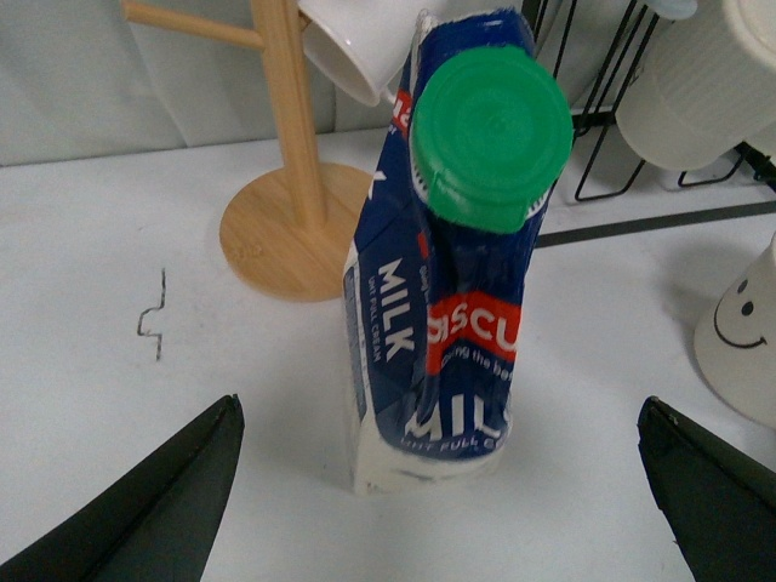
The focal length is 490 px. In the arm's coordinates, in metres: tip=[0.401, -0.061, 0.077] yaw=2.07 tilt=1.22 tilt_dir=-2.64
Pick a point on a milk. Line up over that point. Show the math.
Milk: at (467, 304)
Where the gripper would land: (399, 562)
Error right in the image ~ 0.008 m
Error up in the image ~ 0.021 m
Image right, in the arm's axes = (cos(yaw), sin(yaw)) = (cos(2.07), sin(2.07)) = (-0.479, 0.878)
Image up, in the arm's axes = (-sin(yaw), cos(yaw)) = (-0.878, -0.479)
Move = error right * image right + error up * image up = 0.008 * (-0.479, 0.878) + 0.021 * (-0.878, -0.479) = (-0.022, -0.003) m
New position = tip + move = (0.401, -0.061) + (-0.022, -0.003) = (0.379, -0.064) m
Length of the move = sqrt((-0.022)**2 + (-0.003)**2) = 0.022 m
Lined up before the move (within 0.02 m)? 0.022 >= 0.02, so no
